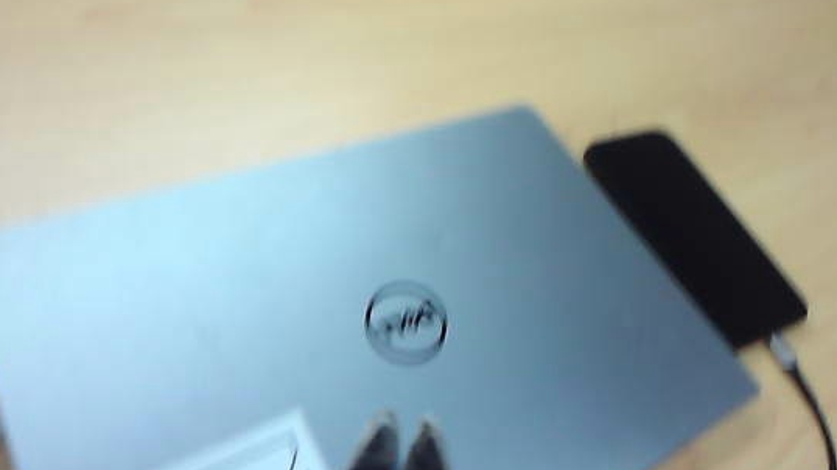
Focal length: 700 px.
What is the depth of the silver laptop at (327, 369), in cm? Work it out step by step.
Real size ≈ 32.2 cm
Opposite edges: (9, 443), (677, 288)
Size in pixels = √((677 - 9)² + (443 - 288)²) = 686 px
Distance = focal length · real size / size in pixels = 700 · 32.2 / 686 = 32.9 cm
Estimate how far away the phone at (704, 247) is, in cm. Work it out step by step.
Real size ≈ 15.7 cm
Opposite edges: (616, 139), (774, 331)
Size in pixels = √((774 - 616)² + (331 - 139)²) = 249 px
Distance = focal length · real size / size in pixels = 700 · 15.7 / 249 = 44.1 cm
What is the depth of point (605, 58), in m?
0.576
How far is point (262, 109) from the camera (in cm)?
42.9
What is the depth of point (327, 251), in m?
0.351
